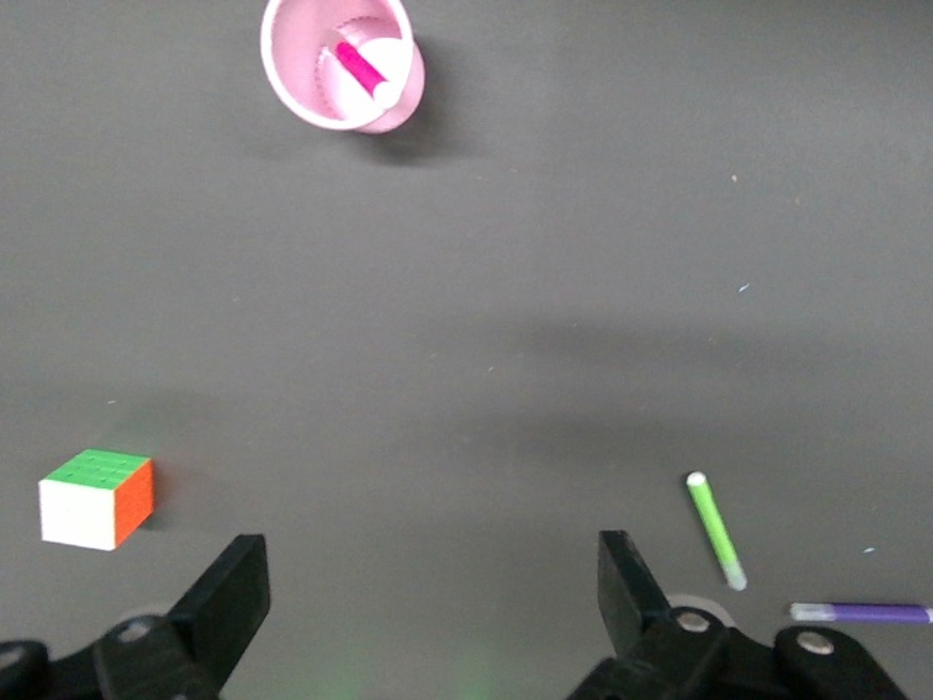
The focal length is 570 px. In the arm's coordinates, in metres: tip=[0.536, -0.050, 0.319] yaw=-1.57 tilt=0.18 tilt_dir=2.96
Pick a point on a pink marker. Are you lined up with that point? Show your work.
Pink marker: at (352, 59)
Going straight down, the gripper lands at: (470, 327)
Offset right in the picture ≈ -0.071 m
Offset up in the picture ≈ 0.195 m
Picture right, in the arm's axes = (cos(yaw), sin(yaw)) = (cos(-1.57), sin(-1.57)) = (0.001, -1.000)
Picture up, in the arm's axes = (-sin(yaw), cos(yaw)) = (1.000, 0.001)
Move = offset right × picture right + offset up × picture up = -0.071 × (0.001, -1.000) + 0.195 × (1.000, 0.001) = (0.195, 0.071) m
Target = tip + move = (0.536, -0.050) + (0.195, 0.071) = (0.731, 0.021) m
Length of the move = √(0.195² + 0.071²) = 0.208 m
Lined up (within 0.02 m)? 0.208 ≥ 0.02, so no
